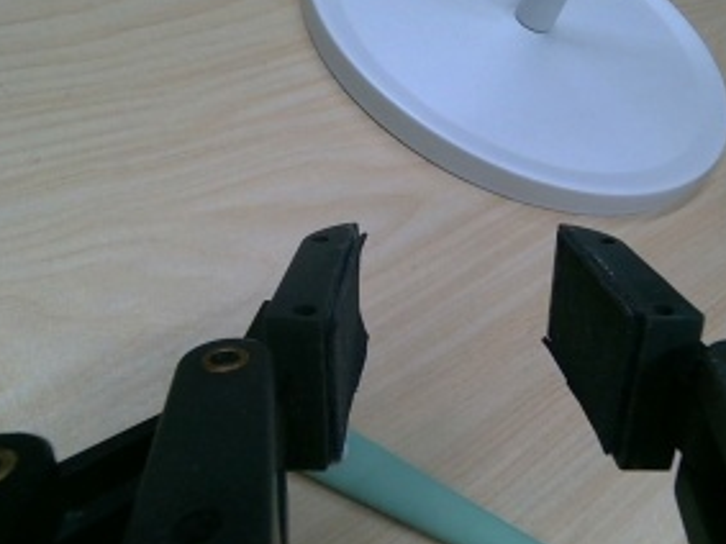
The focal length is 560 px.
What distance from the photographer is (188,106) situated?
19.3 centimetres

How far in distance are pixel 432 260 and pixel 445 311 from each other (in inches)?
0.74

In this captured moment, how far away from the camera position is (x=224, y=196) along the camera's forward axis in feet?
0.582

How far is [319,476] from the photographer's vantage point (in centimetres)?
13.4

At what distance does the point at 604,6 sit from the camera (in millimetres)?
274

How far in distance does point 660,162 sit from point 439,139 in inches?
3.86

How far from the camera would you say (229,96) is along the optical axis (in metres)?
0.200

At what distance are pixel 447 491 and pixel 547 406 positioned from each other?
4.4cm

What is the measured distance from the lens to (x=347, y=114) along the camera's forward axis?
20.8cm

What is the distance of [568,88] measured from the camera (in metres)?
0.230

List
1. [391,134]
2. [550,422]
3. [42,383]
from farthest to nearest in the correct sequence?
[391,134] → [550,422] → [42,383]

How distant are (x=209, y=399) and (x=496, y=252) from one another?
0.455 feet

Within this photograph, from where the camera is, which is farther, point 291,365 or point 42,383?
point 42,383

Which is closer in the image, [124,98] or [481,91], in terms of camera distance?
[124,98]

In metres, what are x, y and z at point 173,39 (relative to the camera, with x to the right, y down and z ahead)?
(-0.068, -0.084, 0.209)

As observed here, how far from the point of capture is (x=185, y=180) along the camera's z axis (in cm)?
17.7

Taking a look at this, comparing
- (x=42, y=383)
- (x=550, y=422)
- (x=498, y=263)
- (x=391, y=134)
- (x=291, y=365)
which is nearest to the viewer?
(x=291, y=365)

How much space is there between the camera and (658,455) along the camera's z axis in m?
0.081

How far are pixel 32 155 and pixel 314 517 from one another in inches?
5.13

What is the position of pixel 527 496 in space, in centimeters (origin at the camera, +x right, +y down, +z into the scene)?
(4.4, 6.1, 14.6)

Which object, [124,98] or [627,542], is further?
[124,98]

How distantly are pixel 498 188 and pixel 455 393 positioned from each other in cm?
8.2

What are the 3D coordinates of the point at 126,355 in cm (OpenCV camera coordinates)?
(-5.9, 2.1, 14.5)
